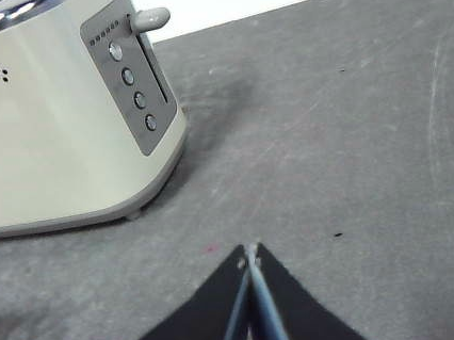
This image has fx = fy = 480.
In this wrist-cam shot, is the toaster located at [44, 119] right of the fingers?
nope
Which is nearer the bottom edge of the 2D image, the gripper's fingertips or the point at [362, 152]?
the gripper's fingertips
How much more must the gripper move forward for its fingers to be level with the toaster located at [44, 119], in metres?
0.218
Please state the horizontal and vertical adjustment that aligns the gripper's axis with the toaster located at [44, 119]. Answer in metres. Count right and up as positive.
[-0.143, -0.020]
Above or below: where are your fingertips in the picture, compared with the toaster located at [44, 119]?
below
